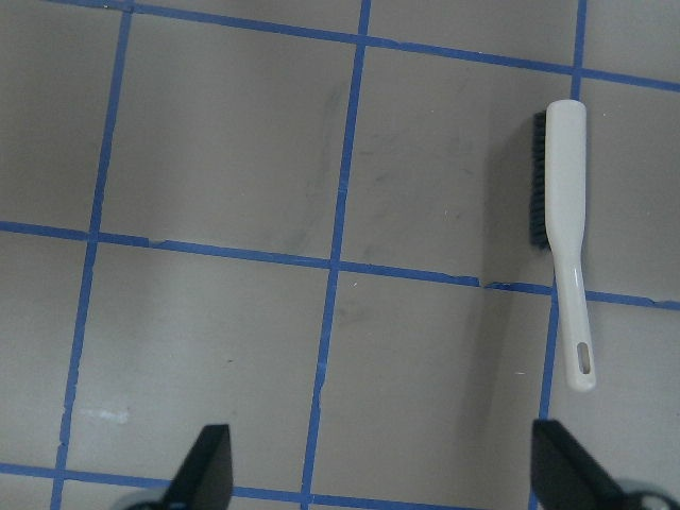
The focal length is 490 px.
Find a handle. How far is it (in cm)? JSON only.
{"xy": [579, 361], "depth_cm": 45.2}
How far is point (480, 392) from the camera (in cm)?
51.7
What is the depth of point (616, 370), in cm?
52.7
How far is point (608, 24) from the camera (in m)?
0.54
